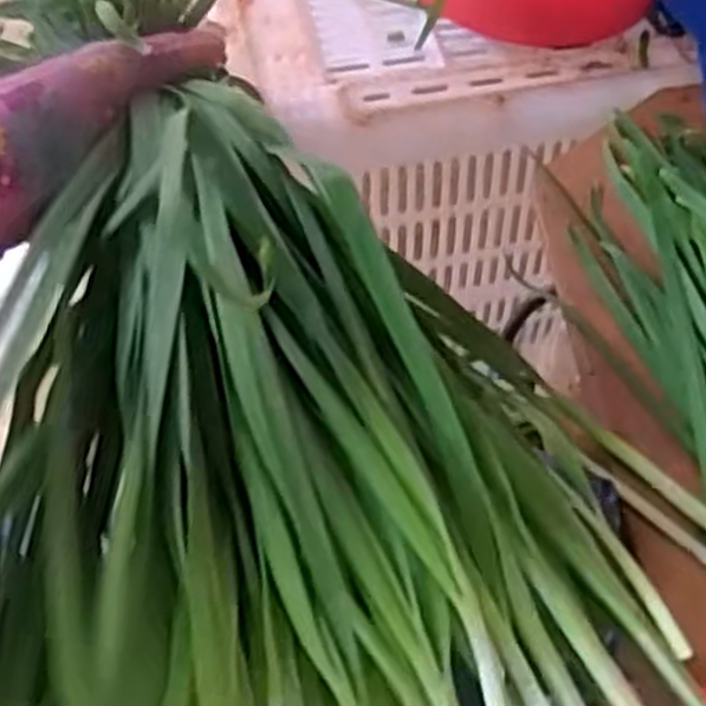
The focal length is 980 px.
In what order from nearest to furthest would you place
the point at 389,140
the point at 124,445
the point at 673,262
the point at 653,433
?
1. the point at 124,445
2. the point at 653,433
3. the point at 673,262
4. the point at 389,140

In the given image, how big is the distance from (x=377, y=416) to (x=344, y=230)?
66 millimetres

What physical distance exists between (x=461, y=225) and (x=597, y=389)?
0.631ft

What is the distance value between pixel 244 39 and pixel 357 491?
36.4cm

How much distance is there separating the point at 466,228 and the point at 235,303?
32.5 centimetres

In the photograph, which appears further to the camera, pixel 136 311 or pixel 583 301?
pixel 583 301

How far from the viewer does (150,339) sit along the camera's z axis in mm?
339

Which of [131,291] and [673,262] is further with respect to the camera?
[673,262]

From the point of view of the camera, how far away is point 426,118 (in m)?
0.559

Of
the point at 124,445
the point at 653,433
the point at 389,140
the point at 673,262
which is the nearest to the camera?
the point at 124,445

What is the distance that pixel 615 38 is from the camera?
1.943 feet

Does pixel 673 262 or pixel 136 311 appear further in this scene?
pixel 673 262

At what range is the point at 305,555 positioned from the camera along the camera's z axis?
313 mm

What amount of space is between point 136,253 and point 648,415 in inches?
9.29

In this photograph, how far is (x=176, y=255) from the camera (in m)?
0.328

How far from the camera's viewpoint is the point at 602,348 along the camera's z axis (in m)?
0.459

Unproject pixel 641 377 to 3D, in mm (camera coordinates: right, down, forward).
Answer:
(134, 11, 448)

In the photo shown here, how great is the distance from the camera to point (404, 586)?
0.307 metres

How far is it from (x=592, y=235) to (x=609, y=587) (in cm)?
20.9

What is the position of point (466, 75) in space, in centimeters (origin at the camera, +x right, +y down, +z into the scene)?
(6.9, -16.9, 57.4)

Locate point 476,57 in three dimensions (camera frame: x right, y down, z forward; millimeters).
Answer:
(76, -183, 584)

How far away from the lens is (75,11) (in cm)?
43.0

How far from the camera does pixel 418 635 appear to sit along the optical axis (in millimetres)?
303
